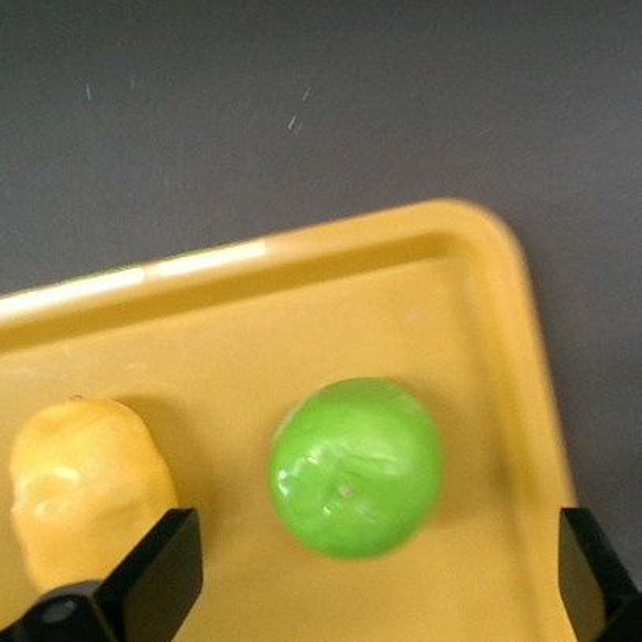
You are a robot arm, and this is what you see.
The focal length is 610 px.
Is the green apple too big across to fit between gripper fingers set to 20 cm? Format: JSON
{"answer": false}
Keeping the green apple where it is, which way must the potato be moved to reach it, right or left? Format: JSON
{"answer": "right"}
